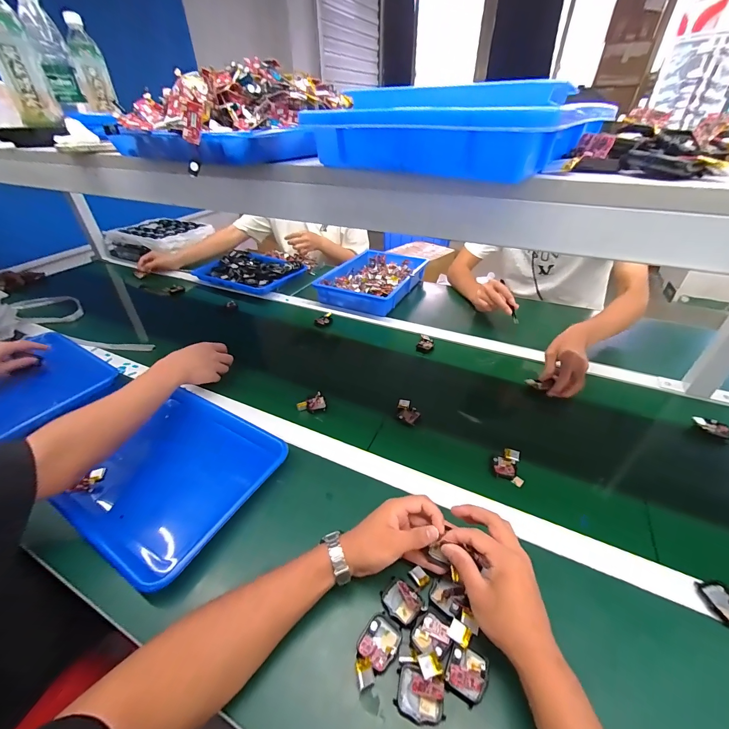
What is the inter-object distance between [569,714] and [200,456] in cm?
59.0

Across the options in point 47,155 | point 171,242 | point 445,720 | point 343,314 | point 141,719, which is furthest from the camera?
point 171,242

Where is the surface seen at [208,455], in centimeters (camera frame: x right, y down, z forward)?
(-29.3, 17.0, 62.7)

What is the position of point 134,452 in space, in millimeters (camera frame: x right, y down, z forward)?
(-384, 146, 557)

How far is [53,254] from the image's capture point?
1617mm

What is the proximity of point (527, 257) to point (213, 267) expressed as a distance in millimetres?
1002

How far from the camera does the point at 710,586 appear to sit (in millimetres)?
394

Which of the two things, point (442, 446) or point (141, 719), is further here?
point (442, 446)

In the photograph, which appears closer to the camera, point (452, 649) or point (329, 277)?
point (452, 649)

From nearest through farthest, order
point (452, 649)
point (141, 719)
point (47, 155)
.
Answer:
1. point (141, 719)
2. point (452, 649)
3. point (47, 155)

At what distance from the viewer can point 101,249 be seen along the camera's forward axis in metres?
1.268

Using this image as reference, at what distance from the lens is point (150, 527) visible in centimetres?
49.2

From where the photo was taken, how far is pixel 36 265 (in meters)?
1.542

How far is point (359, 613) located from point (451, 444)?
12.42 inches

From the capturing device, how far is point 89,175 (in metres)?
0.488

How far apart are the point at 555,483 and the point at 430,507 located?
0.872 ft

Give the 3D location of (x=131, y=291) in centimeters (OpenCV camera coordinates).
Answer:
(-100.4, -31.4, 143.7)

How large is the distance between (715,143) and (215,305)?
3.859ft

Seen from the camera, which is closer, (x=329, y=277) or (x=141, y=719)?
(x=141, y=719)

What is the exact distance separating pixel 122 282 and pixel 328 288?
1.016 metres

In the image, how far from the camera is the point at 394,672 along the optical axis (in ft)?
1.116

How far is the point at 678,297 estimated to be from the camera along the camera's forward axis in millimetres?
2144

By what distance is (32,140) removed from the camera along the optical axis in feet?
1.828
